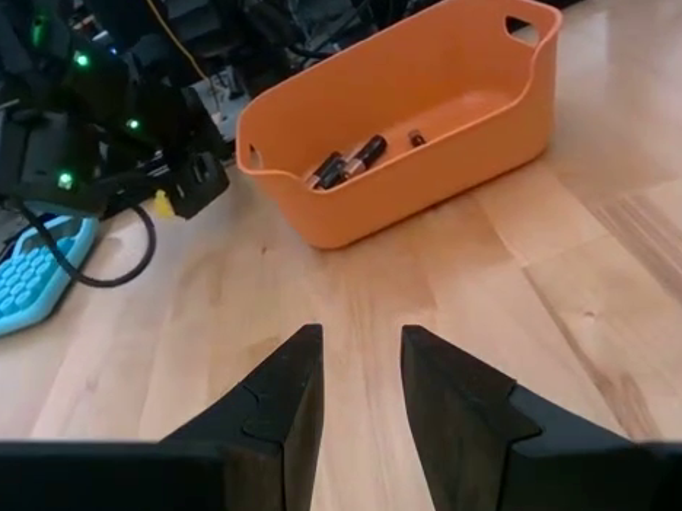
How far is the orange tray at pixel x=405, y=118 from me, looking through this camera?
Maybe 39.6 centimetres.
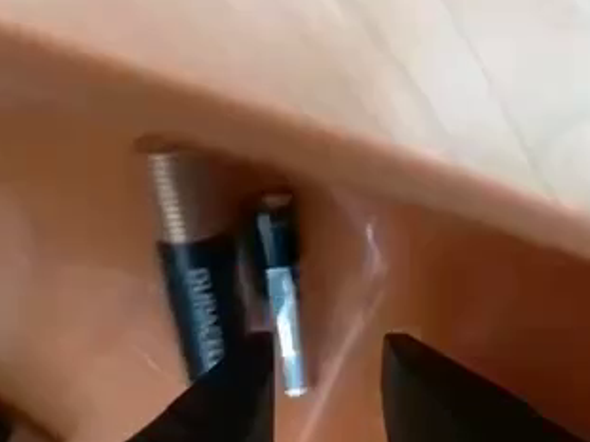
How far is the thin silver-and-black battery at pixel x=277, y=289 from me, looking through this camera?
Maybe 13.4 centimetres.
